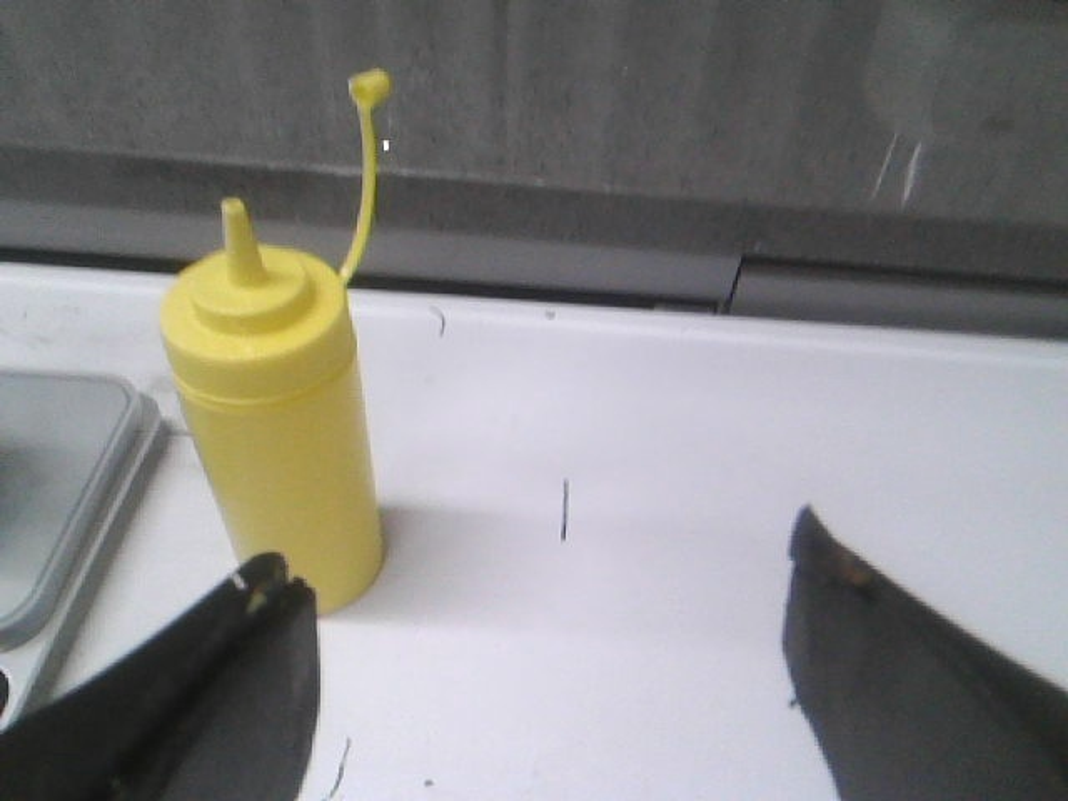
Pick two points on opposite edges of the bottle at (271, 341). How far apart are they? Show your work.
Real span ≈ 6.0 cm
Edges: (164, 340), (356, 342)
Apparent span = √((356 - 164)² + (342 - 340)²) = 192 px
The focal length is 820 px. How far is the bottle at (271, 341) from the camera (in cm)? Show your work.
Depth = focal length × real span / apparent span = 820 × 6.0 / 192 = 25.6 cm
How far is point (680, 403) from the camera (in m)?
0.477
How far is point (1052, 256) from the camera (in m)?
0.478
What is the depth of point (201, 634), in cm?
8.8
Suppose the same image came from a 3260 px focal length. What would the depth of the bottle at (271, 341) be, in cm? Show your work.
Depth = focal length × real span / apparent span = 3260 × 6.0 / 192 = 101.9 cm
